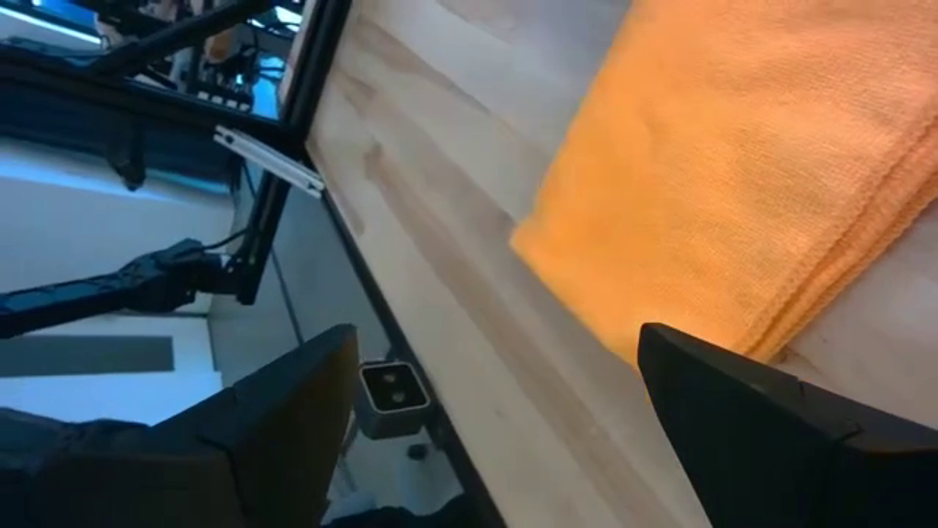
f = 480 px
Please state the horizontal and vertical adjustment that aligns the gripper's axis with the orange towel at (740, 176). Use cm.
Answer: right by 9.7 centimetres; up by 2.2 centimetres
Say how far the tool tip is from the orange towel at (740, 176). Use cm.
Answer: about 13.6 centimetres
